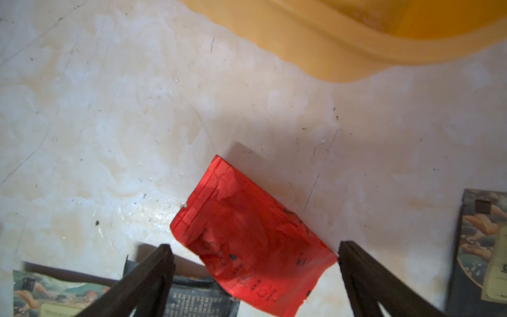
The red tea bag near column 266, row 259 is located 0.011 m from the end effector's fingertips.
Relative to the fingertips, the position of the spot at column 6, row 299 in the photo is lower.
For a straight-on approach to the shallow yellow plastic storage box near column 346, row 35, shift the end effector 0.028 m right and 0.095 m up.
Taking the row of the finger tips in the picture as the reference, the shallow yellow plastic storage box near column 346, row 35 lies above it.
